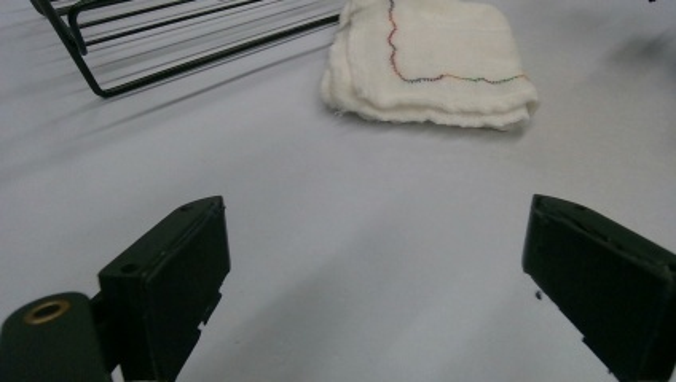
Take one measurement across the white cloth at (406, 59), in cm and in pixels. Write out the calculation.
Physical size ≈ 13.0 cm
Opposite edges: (331, 54), (520, 68)
Size in pixels = √((520 - 331)² + (68 - 54)²) = 190 px
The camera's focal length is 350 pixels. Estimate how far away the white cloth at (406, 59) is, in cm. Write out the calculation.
Depth = focal length · physical size / size in pixels = 350 · 13.0 / 190 = 23.9 cm
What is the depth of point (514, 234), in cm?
17.4
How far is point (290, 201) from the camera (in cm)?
17.3
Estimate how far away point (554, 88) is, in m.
0.257
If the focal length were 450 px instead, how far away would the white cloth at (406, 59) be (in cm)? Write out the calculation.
Depth = focal length · physical size / size in pixels = 450 · 13.0 / 190 = 30.8 cm
